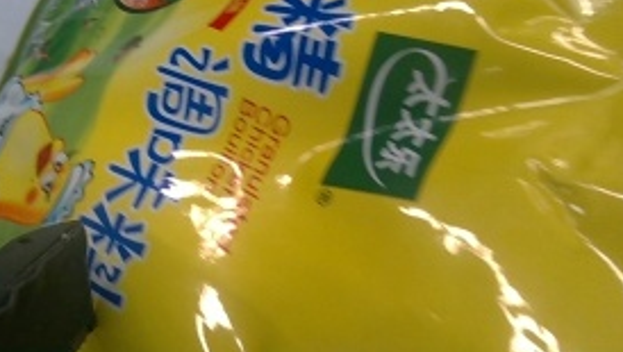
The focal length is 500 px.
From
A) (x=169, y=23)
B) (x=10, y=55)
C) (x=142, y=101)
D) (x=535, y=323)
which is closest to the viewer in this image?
(x=535, y=323)

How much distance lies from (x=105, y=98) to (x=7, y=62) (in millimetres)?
107

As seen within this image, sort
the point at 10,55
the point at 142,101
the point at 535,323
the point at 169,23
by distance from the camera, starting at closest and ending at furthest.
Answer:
the point at 535,323 → the point at 142,101 → the point at 169,23 → the point at 10,55

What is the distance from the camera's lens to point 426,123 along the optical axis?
87mm

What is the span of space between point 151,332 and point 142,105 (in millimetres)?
43

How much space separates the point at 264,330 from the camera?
0.08 m

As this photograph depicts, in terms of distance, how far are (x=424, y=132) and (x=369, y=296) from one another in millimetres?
29

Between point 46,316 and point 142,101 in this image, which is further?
point 142,101

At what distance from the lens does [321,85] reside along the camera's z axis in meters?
0.09

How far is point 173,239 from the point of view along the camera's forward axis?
0.08 metres

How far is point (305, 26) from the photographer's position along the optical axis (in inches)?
3.70

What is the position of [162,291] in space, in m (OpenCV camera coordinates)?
(-0.025, 0.020, 0.081)

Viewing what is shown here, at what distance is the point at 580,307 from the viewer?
70 millimetres

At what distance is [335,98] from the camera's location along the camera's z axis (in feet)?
0.29

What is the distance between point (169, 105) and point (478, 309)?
0.06 metres

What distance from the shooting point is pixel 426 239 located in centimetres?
7.8

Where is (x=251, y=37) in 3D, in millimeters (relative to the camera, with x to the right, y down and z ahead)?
(-12, -26, 96)

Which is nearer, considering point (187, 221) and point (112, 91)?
point (187, 221)

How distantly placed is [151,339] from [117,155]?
3.5cm

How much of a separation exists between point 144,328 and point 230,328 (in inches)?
0.62

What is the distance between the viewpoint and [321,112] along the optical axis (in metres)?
0.09

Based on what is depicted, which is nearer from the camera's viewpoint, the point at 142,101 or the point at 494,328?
the point at 494,328

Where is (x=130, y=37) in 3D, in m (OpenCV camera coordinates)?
(-0.041, -0.031, 0.112)
